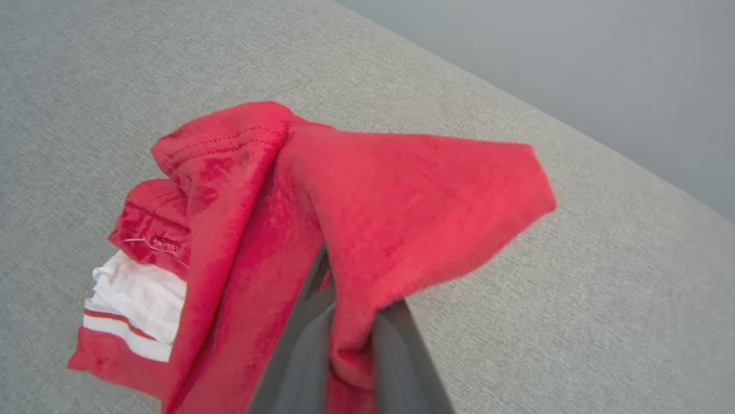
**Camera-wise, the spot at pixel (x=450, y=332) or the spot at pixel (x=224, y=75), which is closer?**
the spot at pixel (x=450, y=332)

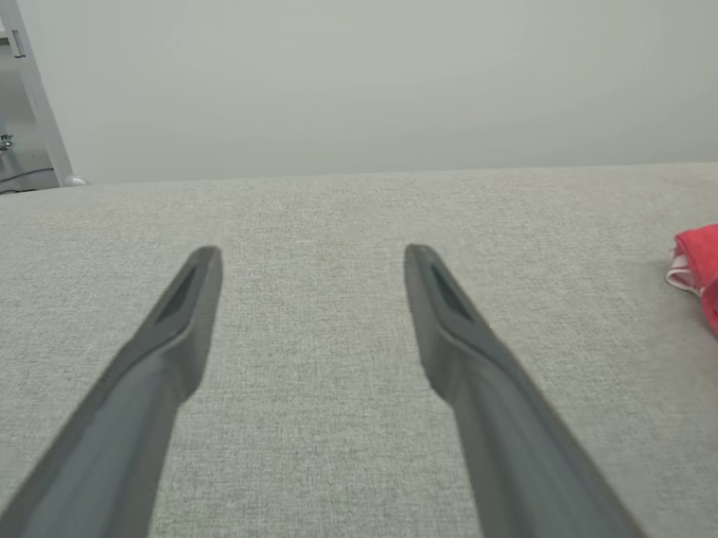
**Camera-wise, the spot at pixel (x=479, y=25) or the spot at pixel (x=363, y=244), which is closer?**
the spot at pixel (x=363, y=244)

